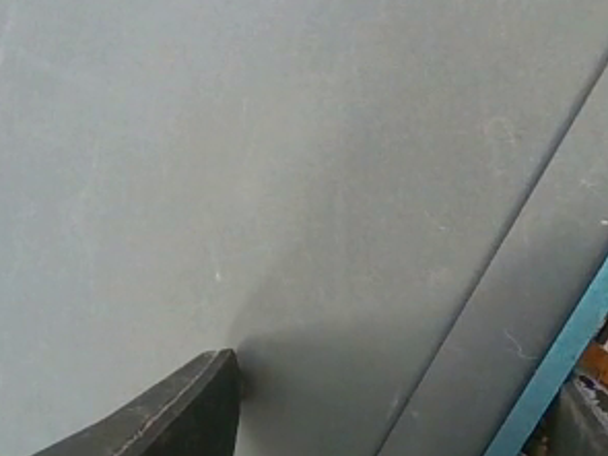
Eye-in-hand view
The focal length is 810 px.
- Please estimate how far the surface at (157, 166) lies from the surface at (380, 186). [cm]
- Looks like 4.4 cm.
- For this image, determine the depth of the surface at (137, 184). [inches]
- The camera is 6.2 in from the surface at (137, 184).
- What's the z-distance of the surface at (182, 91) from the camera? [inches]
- 6.0 in from the camera.
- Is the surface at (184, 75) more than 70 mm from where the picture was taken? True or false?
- true
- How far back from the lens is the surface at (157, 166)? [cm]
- It's 15.5 cm away.
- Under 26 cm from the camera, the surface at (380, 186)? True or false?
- true
